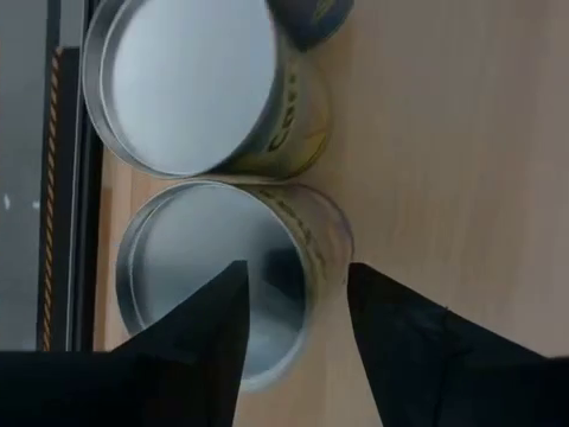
**what's the in-plane offset to the small grey-topped metal can @ <312, 18> from the tool tip's line**
Right 7 millimeters and up 80 millimeters.

**Would the small grey-topped metal can @ <312, 18> remain out ahead of the end effector after it moves 50 millimeters forward?**
Yes.

